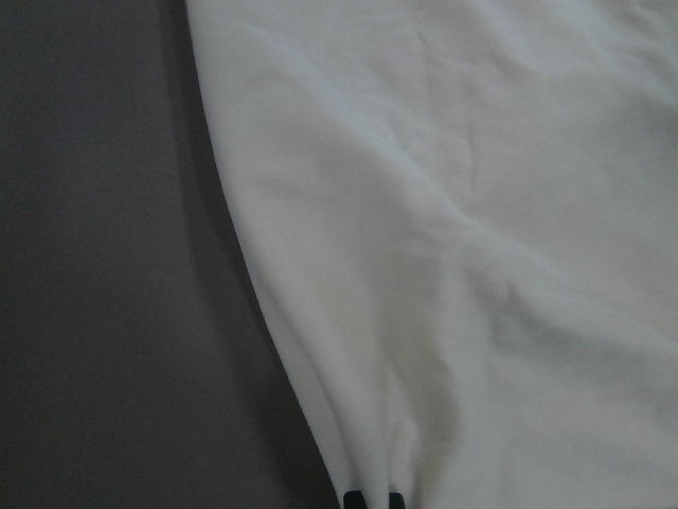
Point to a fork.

Not in frame

Find the real distance, not the image one, between the surface at (327, 234) and the surface at (525, 276). Spell it out.

Seven centimetres

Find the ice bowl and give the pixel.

Not visible

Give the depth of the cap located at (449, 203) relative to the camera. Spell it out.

Not in the image

Give the depth of the cloth located at (477, 212) relative to the camera. Spell it out.

Eighteen centimetres

